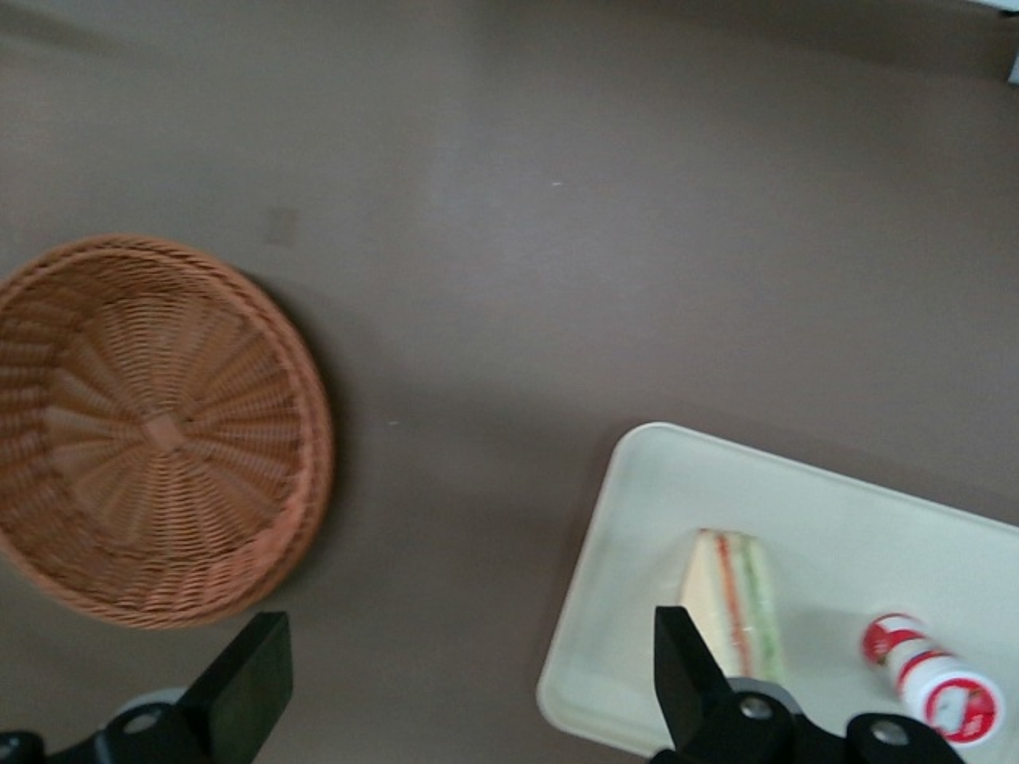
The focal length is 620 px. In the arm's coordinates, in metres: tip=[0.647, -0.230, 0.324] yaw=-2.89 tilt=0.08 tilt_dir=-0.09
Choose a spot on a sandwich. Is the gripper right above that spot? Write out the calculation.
Sandwich: pixel (736, 600)
Where the gripper would land: (528, 401)
Offset right in the image ≈ 0.155 m
Offset up in the image ≈ -0.143 m
Image right, in the arm's axes = (cos(yaw), sin(yaw)) = (cos(-2.89), sin(-2.89)) = (-0.969, -0.249)
Image up, in the arm's axes = (-sin(yaw), cos(yaw)) = (0.249, -0.969)
Move = offset right × image right + offset up × image up = 0.155 × (-0.969, -0.249) + (-0.143) × (0.249, -0.969) = (-0.186, 0.100) m
Target = tip + move = (0.647, -0.230) + (-0.186, 0.100) = (0.461, -0.130) m
Length of the move = √((-0.186)² + 0.100²) = 0.211 m
Lined up (within 0.02 m)? 0.211 ≥ 0.02, so no
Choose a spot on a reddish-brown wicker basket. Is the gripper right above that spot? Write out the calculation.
Reddish-brown wicker basket: pixel (152, 430)
Where the gripper would land: (528, 401)
Offset right in the image ≈ -0.302 m
Offset up in the image ≈ -0.023 m
Image right, in the arm's axes = (cos(yaw), sin(yaw)) = (cos(-2.89), sin(-2.89)) = (-0.969, -0.249)
Image up, in the arm's axes = (-sin(yaw), cos(yaw)) = (0.249, -0.969)
Move = offset right × image right + offset up × image up = -0.302 × (-0.969, -0.249) + (-0.023) × (0.249, -0.969) = (0.287, 0.097) m
Target = tip + move = (0.647, -0.230) + (0.287, 0.097) = (0.934, -0.133) m
Length of the move = √(0.287² + 0.097²) = 0.303 m
Lined up (within 0.02 m)? 0.303 ≥ 0.02, so no
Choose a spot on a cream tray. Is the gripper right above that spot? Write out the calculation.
Cream tray: pixel (830, 524)
Where the gripper would land: (528, 401)
Offset right in the image ≈ 0.232 m
Offset up in the image ≈ -0.094 m
Image right, in the arm's axes = (cos(yaw), sin(yaw)) = (cos(-2.89), sin(-2.89)) = (-0.969, -0.249)
Image up, in the arm's axes = (-sin(yaw), cos(yaw)) = (0.249, -0.969)
Move = offset right × image right + offset up × image up = 0.232 × (-0.969, -0.249) + (-0.094) × (0.249, -0.969) = (-0.248, 0.033) m
Target = tip + move = (0.647, -0.230) + (-0.248, 0.033) = (0.399, -0.197) m
Length of the move = √((-0.248)² + 0.033²) = 0.250 m
Lined up (within 0.02 m)? 0.250 ≥ 0.02, so no
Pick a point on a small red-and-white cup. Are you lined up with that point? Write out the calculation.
Small red-and-white cup: pixel (937, 682)
Where the gripper would land: (528, 401)
Offset right in the image ≈ 0.269 m
Offset up in the image ≈ -0.168 m
Image right, in the arm's axes = (cos(yaw), sin(yaw)) = (cos(-2.89), sin(-2.89)) = (-0.969, -0.249)
Image up, in the arm's axes = (-sin(yaw), cos(yaw)) = (0.249, -0.969)
Move = offset right × image right + offset up × image up = 0.269 × (-0.969, -0.249) + (-0.168) × (0.249, -0.969) = (-0.302, 0.096) m
Target = tip + move = (0.647, -0.230) + (-0.302, 0.096) = (0.345, -0.134) m
Length of the move = √((-0.302)² + 0.096²) = 0.317 m
Lined up (within 0.02 m)? 0.317 ≥ 0.02, so no
